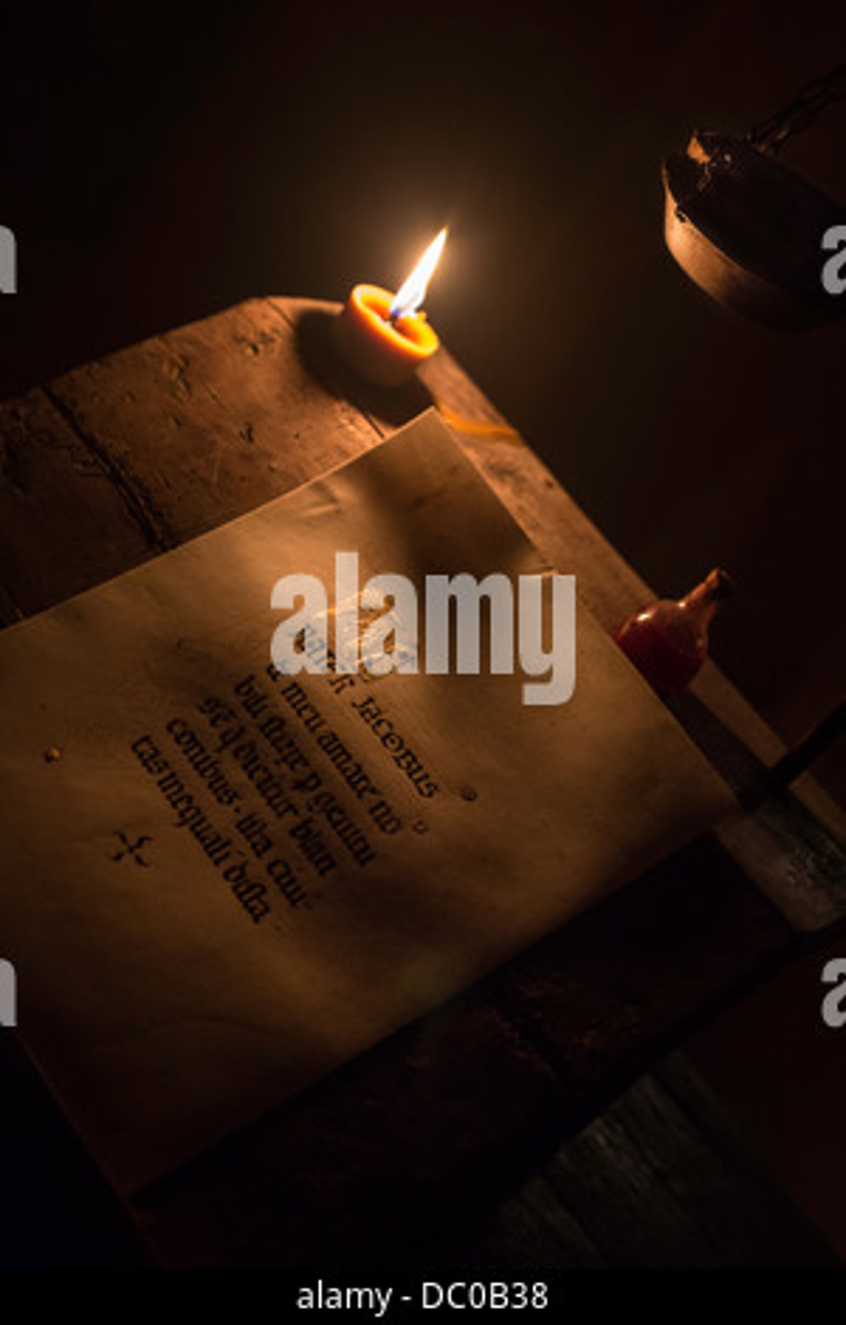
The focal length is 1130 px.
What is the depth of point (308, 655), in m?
0.315
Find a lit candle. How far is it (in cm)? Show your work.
Pixel: (390, 325)
Edge pixels: (365, 376), (441, 232)
Size in the image = √((441 - 365)² + (376 - 232)²) = 163 px
True size ≈ 5.9 cm
Distance = focal length × true size / size in the image = 1130 × 5.9 / 163 = 40.9 cm
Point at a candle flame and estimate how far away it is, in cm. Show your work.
Pixel: (418, 280)
Edge pixels: (396, 319), (444, 229)
Size in the image = √((444 - 396)² + (319 - 229)²) = 102 px
True size ≈ 3.7 cm
Distance = focal length × true size / size in the image = 1130 × 3.7 / 102 = 41.0 cm
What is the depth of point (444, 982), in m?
0.290
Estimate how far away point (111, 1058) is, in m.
0.269
